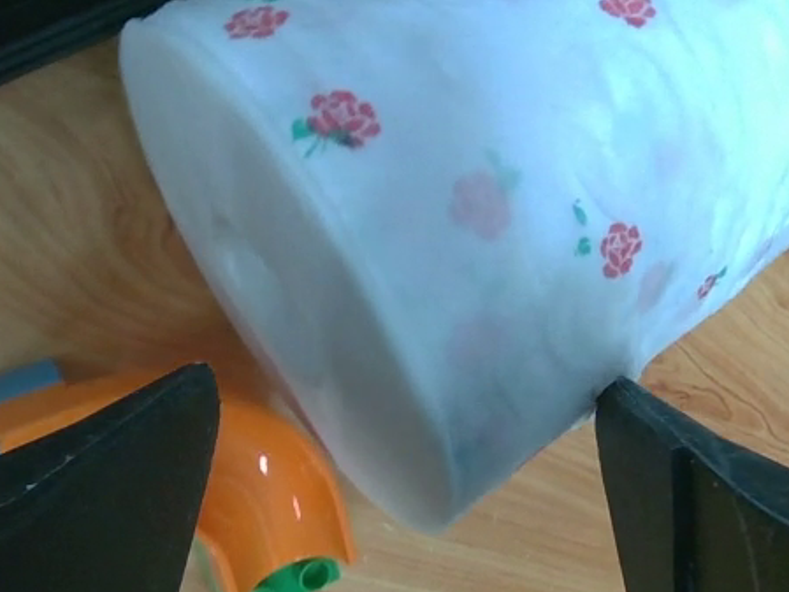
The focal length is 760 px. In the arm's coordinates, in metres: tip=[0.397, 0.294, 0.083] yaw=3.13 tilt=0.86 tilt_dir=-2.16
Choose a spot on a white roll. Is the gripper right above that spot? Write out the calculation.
White roll: at (505, 122)
Spot straight below the gripper: (403, 385)
Offset right in the picture ≈ -0.004 m
Offset up in the picture ≈ 0.049 m
Picture right, in the arm's axes = (cos(yaw), sin(yaw)) = (cos(3.13), sin(3.13)) = (-1.000, 0.012)
Picture up, in the arm's axes = (-sin(yaw), cos(yaw)) = (-0.012, -1.000)
Move = offset right · picture right + offset up · picture up = -0.004 · (-1.000, 0.012) + 0.049 · (-0.012, -1.000) = (0.003, -0.049) m
Target = tip + move = (0.397, 0.294) + (0.003, -0.049) = (0.400, 0.245) m
Distance to move = √(0.003² + (-0.049)²) = 0.049 m
Lined up (within 0.02 m)? 0.049 ≥ 0.02, so no
